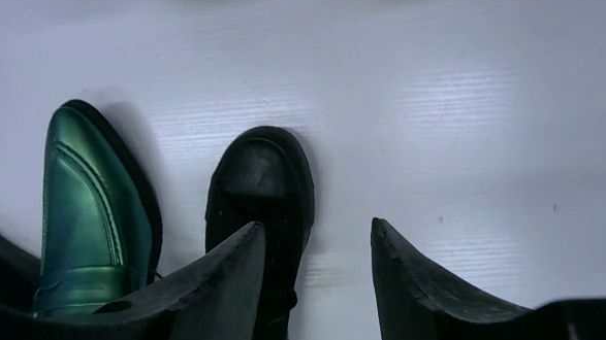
### If you walked around to the far side and faced the camera, would the dark green leather-look loafer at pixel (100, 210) be on your right or left relative to the black shoe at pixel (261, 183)?
Right

### I want a half-size crop that includes the dark green leather-look loafer. Which half do I discard, left or right?
Right

